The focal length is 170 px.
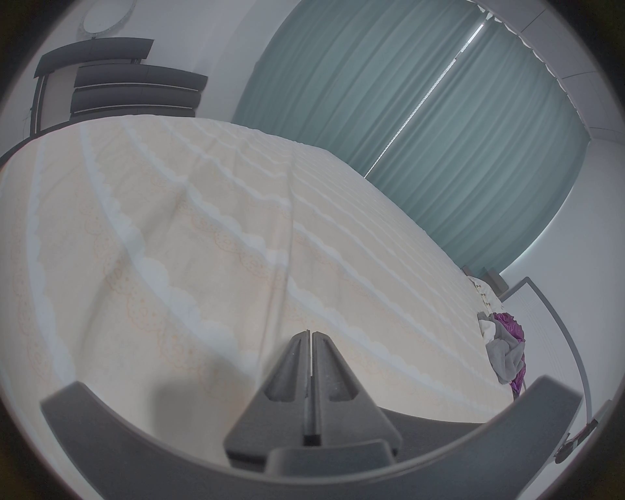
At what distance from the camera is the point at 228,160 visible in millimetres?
228

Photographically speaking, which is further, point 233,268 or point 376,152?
point 376,152

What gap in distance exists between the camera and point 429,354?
170 millimetres

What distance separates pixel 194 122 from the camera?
0.881 ft

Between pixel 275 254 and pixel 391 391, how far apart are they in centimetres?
16.0

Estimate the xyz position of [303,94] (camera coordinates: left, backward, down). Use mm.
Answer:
(76, -1215, -1436)

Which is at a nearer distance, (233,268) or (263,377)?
(263,377)

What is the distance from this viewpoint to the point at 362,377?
0.11 meters

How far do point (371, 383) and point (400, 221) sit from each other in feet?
2.18

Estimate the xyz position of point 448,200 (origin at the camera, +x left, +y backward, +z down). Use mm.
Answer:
(-1152, -1148, -415)

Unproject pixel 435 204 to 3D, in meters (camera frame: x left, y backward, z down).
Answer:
(-1.046, -1.204, -0.381)

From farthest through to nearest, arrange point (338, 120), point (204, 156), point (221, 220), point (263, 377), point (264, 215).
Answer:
point (338, 120) → point (204, 156) → point (264, 215) → point (221, 220) → point (263, 377)

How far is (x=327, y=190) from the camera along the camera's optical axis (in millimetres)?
366

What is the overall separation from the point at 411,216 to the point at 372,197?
87.1cm

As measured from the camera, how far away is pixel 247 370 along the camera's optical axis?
0.258 feet

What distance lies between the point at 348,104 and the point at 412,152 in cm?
66.2

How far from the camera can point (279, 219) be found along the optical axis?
0.19m

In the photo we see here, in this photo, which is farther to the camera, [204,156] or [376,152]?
[376,152]

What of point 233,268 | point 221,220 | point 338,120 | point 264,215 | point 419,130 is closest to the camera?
point 233,268

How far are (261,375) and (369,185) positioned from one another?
1070 millimetres

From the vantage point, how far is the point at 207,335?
0.08 m

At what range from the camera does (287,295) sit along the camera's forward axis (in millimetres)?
129

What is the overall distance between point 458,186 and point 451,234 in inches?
16.62
